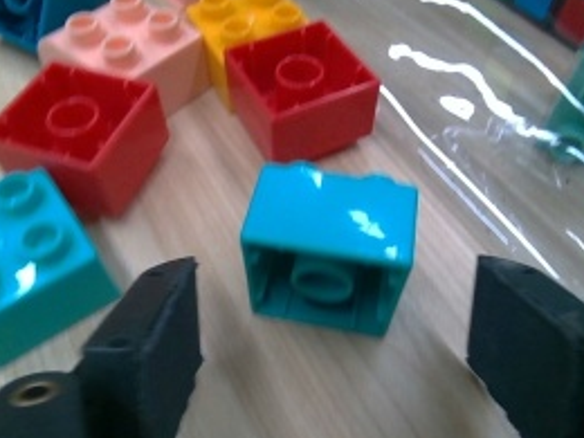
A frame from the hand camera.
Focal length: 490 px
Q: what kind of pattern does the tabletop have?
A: It has a light wood-grain pattern with faint streaks.
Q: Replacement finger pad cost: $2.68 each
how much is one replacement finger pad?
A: $2.68
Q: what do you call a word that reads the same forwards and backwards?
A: It's called a palindrome.
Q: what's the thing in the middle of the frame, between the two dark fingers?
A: a turquoise toy building brick
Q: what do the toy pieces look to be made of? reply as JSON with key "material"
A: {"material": "plastic"}
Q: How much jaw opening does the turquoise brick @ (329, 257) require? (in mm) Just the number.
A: 33
